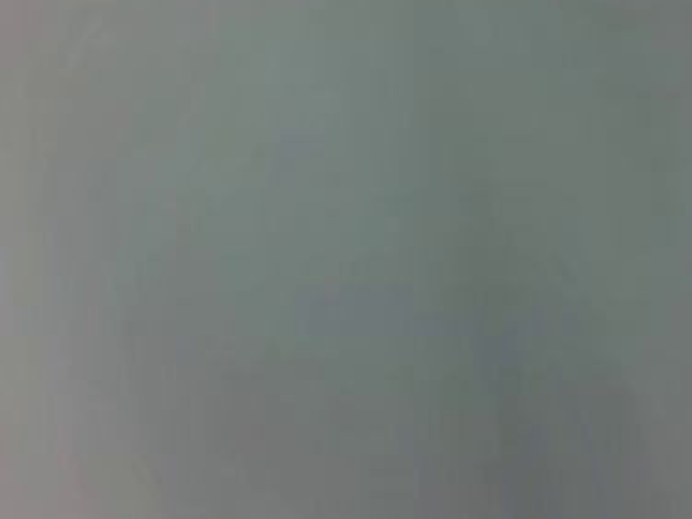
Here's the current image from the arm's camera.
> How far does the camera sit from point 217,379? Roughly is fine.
7 in or so.
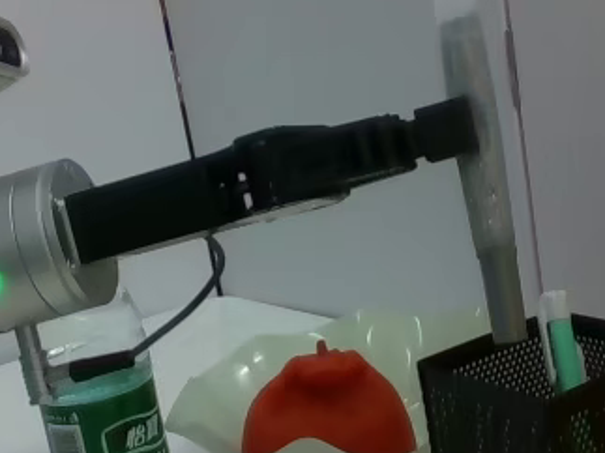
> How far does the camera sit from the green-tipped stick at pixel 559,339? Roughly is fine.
17 in or so.
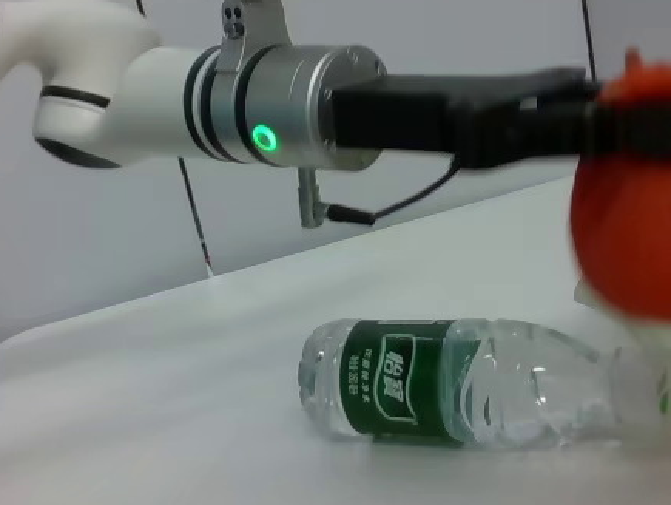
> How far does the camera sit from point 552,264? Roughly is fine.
27 in or so.
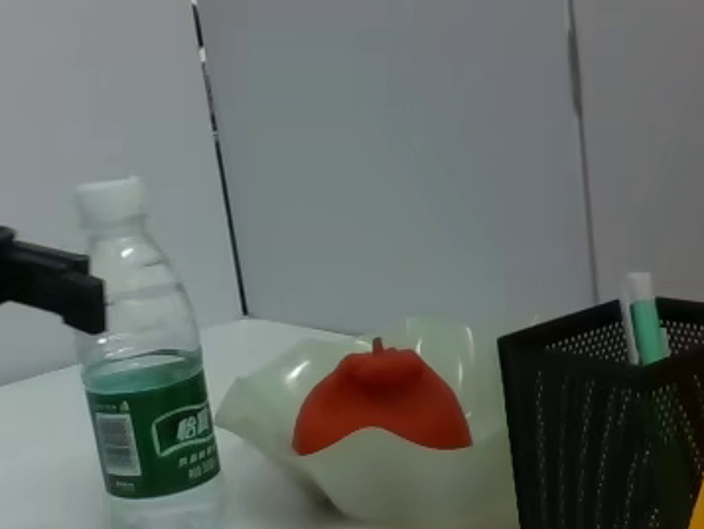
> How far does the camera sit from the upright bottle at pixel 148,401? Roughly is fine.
22 in or so.
